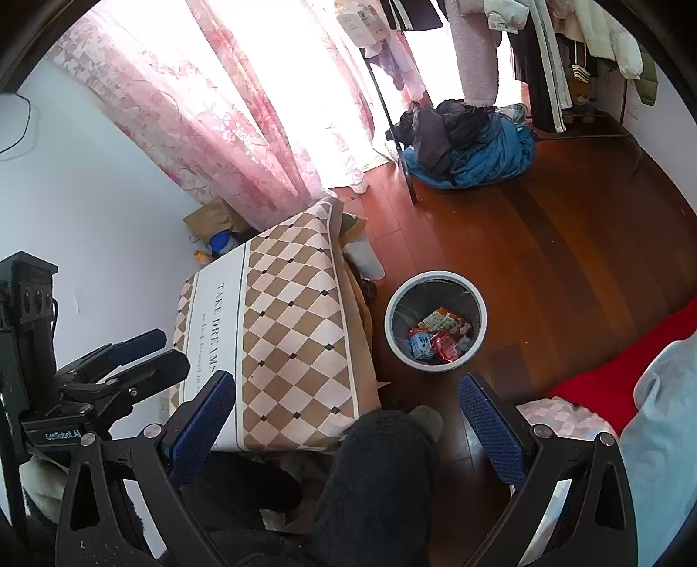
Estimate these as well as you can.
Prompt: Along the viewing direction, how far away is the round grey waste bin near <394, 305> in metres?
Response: 0.663 m

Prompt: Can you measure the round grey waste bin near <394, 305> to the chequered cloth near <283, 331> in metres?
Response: 0.279 m

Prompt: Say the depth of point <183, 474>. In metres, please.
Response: 0.061 m

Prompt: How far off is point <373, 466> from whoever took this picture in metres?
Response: 0.304 m

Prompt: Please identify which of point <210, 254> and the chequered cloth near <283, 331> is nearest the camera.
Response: The chequered cloth near <283, 331>

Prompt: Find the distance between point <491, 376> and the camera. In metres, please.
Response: 0.715 m

